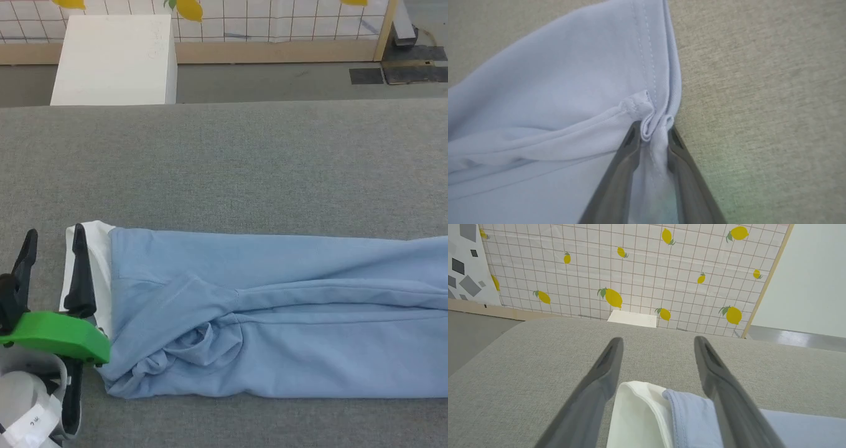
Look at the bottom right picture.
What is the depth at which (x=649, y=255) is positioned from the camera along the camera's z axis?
2.525ft

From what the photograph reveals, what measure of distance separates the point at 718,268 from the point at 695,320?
0.867 feet

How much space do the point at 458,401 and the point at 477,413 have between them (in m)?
0.039

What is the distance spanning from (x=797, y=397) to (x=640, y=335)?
0.277 metres

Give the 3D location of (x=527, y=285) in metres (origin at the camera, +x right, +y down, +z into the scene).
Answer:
(-0.567, -0.243, 0.878)

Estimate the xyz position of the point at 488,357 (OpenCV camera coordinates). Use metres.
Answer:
(-0.251, 0.035, 0.292)

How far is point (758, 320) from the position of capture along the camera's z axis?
1.080m

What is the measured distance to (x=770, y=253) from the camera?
73.9 cm

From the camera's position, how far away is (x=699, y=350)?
0.318ft

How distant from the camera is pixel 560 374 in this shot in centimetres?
26.4

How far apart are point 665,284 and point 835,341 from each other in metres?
1.221

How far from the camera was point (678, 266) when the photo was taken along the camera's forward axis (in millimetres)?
788

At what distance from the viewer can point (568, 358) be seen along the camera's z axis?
0.967ft

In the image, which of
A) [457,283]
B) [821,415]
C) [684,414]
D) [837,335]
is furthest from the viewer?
[837,335]

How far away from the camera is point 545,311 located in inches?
37.59

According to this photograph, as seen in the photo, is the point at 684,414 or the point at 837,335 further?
the point at 837,335

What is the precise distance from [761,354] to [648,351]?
22.8cm

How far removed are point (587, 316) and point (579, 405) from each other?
3.056 ft

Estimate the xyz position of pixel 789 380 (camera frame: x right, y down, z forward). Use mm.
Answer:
(236, 74, 298)

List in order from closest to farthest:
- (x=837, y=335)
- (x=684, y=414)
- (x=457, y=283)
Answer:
(x=684, y=414) < (x=457, y=283) < (x=837, y=335)

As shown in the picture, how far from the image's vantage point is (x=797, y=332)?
1123 mm

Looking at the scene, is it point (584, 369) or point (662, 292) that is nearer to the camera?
point (584, 369)

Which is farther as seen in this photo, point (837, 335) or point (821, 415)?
point (837, 335)
